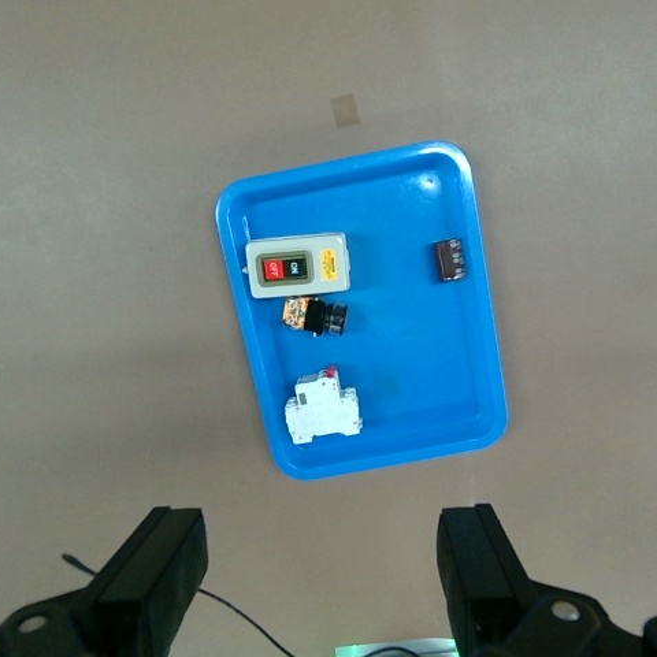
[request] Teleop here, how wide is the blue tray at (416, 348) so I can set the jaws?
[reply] 0.261 metres
